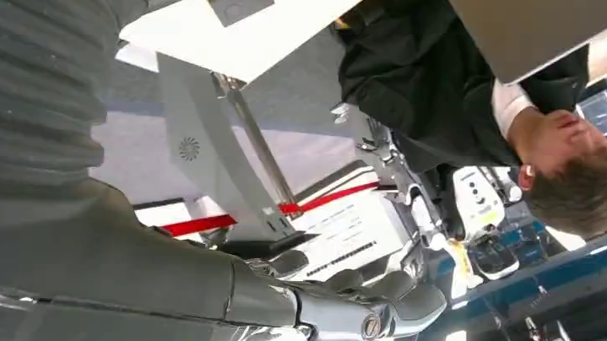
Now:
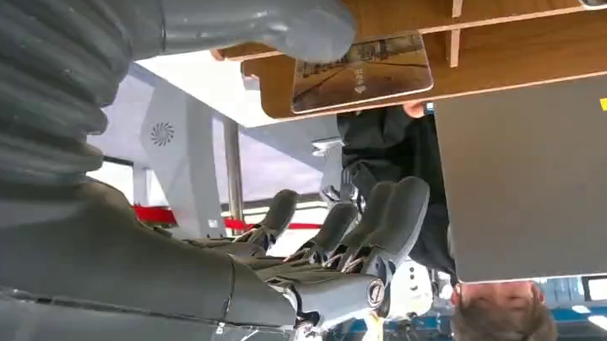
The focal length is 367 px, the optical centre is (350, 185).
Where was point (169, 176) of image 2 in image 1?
[211, 184]
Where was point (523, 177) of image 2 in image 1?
out of view
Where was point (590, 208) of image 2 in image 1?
out of view
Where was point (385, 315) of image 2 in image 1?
[462, 237]
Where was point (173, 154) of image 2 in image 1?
[207, 163]
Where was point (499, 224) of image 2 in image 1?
[524, 13]
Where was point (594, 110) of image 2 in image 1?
out of view
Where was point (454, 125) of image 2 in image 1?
out of view
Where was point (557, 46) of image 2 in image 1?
out of view
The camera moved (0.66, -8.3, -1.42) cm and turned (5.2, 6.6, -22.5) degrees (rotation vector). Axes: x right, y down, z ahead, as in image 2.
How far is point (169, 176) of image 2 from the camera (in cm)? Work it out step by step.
Match in image 1: (211, 184)
Lens distortion: small
With the camera's turn undone = (211, 184) rotated by (-5.2, -6.6, 22.5) degrees = (167, 153)
Parallax in y = 153 - 176 = -23 px
Pixels from centre = 153 - 185 = -32 px
Depth = (focal length · move down - pixels from centre · move ahead) / parallax = (367 · (-8.3) - (-32) · (-1.42)) / (-23) = (-3046.1 - 45.44) / (-23) = -3091.54 / (-23) = 134.4 cm
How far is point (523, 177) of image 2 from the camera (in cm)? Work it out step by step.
Match in image 1: out of view, so can't triangulate
Depth ≈ 31.4 cm
